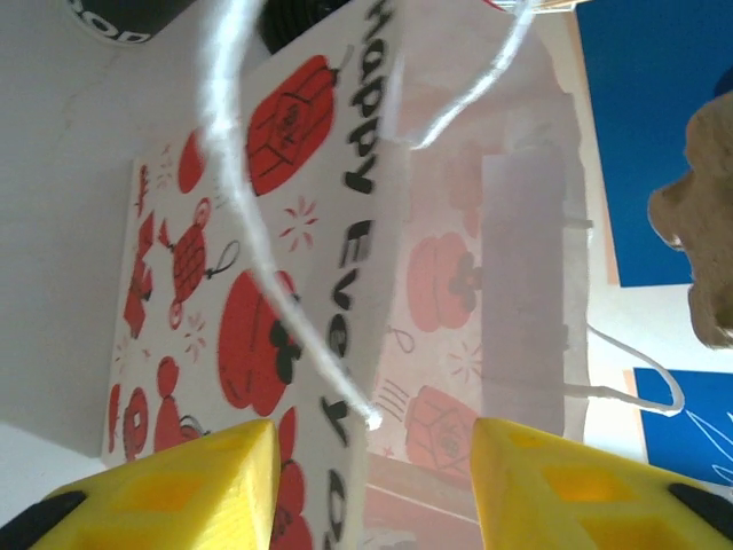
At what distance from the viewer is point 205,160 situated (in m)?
0.226

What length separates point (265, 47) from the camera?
0.404m

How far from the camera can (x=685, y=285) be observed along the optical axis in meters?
0.596

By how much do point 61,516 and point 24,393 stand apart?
0.270 metres

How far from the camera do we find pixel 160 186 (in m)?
0.265

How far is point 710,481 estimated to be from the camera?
62.1cm

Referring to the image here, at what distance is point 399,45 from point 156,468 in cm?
12.3

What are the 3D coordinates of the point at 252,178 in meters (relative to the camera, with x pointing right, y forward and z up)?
(-0.048, 0.188, 0.040)

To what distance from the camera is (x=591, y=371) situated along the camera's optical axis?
71.5 centimetres

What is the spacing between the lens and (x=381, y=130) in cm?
12.9

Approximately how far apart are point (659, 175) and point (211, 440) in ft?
2.207

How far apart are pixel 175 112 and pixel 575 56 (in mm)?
546

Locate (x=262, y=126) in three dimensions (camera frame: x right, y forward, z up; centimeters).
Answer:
(-4.4, 19.1, 6.3)

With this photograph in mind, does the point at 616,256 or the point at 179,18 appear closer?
the point at 179,18

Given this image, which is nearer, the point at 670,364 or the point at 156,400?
the point at 156,400

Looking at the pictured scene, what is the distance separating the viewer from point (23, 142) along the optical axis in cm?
27.6

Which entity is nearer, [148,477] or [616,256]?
[148,477]
